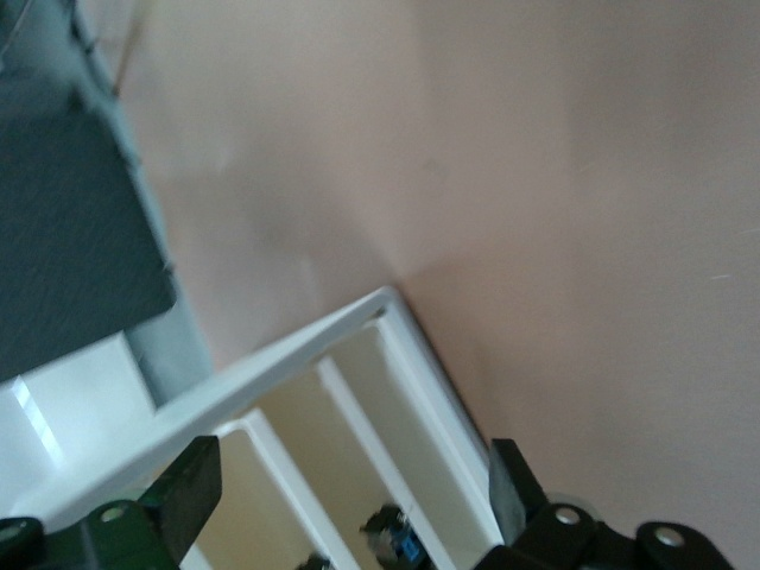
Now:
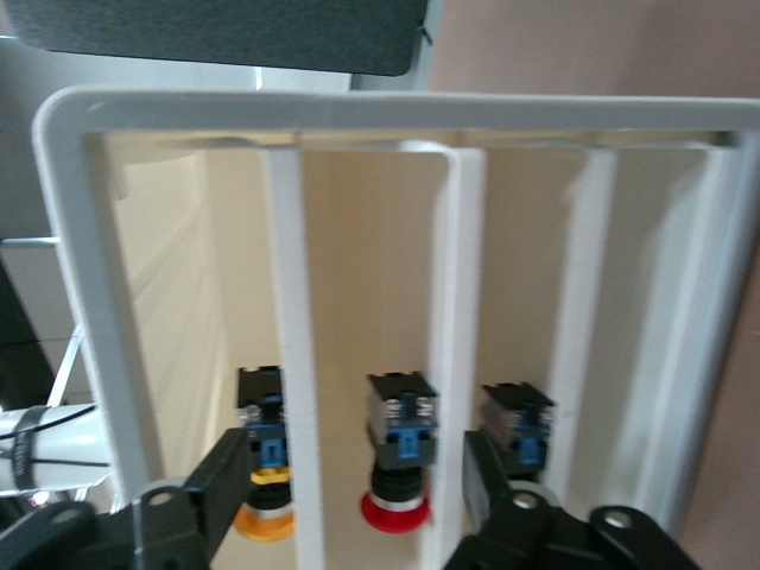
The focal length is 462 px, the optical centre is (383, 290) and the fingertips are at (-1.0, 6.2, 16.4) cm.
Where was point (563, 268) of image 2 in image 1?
[350, 426]
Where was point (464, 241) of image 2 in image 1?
[280, 461]
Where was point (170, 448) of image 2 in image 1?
out of view
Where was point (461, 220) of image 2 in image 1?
[270, 452]
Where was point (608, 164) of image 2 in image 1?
[330, 364]
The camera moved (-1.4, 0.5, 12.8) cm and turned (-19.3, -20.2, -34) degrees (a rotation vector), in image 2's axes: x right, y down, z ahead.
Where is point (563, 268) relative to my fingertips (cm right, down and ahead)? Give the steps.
Same point in image 1: (350, 426)
Lens distortion: small
Corrected for the turn = (350, 426) rotated by (19.3, 20.2, 34) degrees = (481, 282)
Disparity in x = 481 - 563 = -82 px
Pixels from centre = 481 - 383 = 98 px
Depth = (focal length · move right - pixels from centre · move ahead) / disparity = (462 · (-1.4) - 98 · 12.8) / (-82) = (-646.8 - 1254.4) / (-82) = -1901.2 / (-82) = 23.2 cm
Right of the camera = (x - centre x) · depth / focal length = (563 - 383) · 23.2 / 462 = 9.0 cm
Down from the camera = (y - centre y) · depth / focal length = (268 - 290) · 23.2 / 462 = -1.1 cm
Offset = (right, down, depth) - fingertips = (9.0, -1.1, 23.2) - (-1.0, 6.2, 16.4) = (10.0, -7.3, 6.8) cm
If I closed now, would that point be between the fingertips? no
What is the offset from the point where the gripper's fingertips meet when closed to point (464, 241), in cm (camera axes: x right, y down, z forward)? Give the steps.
Same point in image 1: (280, 461)
Lens distortion: small
Corrected for the turn = (280, 461) rotated by (19.3, 20.2, 34) degrees = (410, 269)
Disparity in x = 410 - 464 = -54 px
Pixels from centre = 410 - 383 = 27 px
Depth = (focal length · move right - pixels from centre · move ahead) / disparity = (462 · (-1.4) - 27 · 12.8) / (-54) = (-646.8 - 345.6) / (-54) = -992.4 / (-54) = 18.4 cm
Right of the camera = (x - centre x) · depth / focal length = (464 - 383) · 18.4 / 462 = 3.2 cm
Down from the camera = (y - centre y) · depth / focal length = (241 - 290) · 18.4 / 462 = -2.0 cm
Offset = (right, down, depth) - fingertips = (3.2, -2.0, 18.4) - (-1.0, 6.2, 16.4) = (4.2, -8.2, 2.0) cm
If I closed now, would that point be between the fingertips? no
